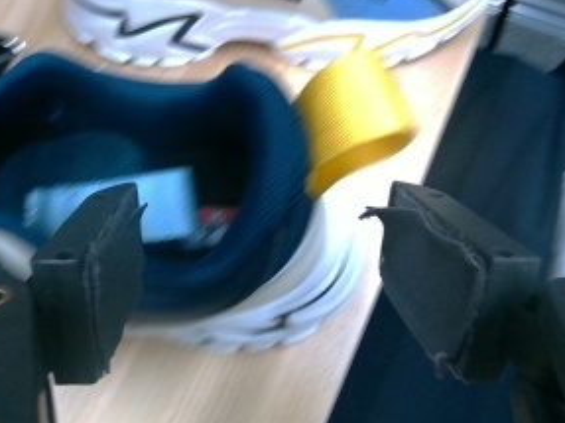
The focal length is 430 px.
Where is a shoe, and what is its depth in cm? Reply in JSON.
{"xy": [152, 26], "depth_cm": 21.5}
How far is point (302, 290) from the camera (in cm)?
18.6
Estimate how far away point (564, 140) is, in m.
0.262
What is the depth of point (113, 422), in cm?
17.1
